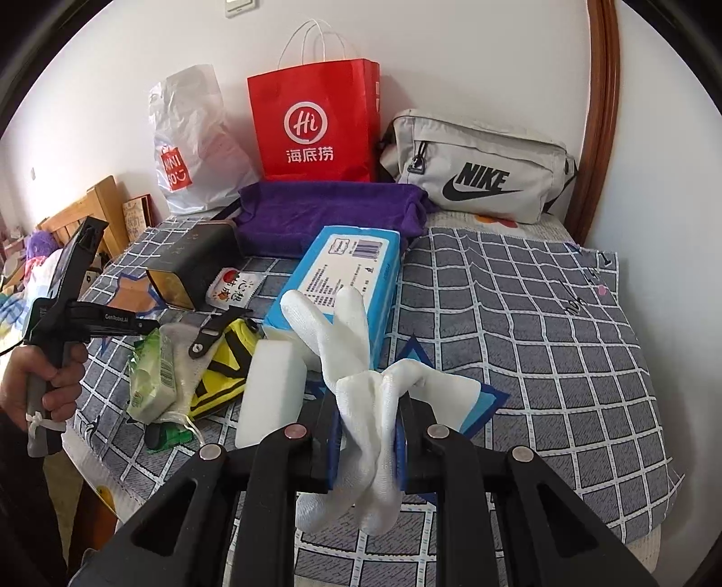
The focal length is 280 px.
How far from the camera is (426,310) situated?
0.949 ft

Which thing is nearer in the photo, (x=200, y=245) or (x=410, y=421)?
(x=410, y=421)

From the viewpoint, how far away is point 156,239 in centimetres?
44.7

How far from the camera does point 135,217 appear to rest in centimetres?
69.4

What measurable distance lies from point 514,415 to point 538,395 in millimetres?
36

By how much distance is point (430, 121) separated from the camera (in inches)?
15.43

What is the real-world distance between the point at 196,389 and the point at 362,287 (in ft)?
0.566

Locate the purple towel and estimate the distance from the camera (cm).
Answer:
[330, 212], 45.1 cm

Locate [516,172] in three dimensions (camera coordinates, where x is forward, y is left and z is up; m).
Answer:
(0.392, -0.259, 0.235)

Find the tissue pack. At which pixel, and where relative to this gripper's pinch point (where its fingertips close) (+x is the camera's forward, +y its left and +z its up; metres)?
(343, 276), offset (0.114, 0.021, 0.064)

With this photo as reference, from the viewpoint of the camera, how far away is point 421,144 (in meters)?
0.420

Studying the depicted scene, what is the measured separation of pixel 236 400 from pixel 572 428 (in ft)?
0.976

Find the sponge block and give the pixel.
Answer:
(271, 389)

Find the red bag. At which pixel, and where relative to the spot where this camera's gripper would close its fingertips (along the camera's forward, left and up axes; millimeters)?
[316, 122], offset (284, 91, 367)

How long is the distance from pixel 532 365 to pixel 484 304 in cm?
8.5

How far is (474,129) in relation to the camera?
381 millimetres

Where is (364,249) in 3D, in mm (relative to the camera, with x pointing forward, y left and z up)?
(272, 2, 58)

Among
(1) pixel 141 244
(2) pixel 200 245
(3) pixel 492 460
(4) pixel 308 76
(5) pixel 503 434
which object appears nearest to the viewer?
(3) pixel 492 460

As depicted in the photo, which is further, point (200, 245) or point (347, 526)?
point (200, 245)

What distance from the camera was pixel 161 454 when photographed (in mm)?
171

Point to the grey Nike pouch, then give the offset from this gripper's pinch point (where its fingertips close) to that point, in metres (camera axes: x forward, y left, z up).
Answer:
[479,167], offset (0.273, -0.189, 0.273)

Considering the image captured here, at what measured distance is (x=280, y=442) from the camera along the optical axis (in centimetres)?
7.1

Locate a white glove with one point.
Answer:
(361, 384)
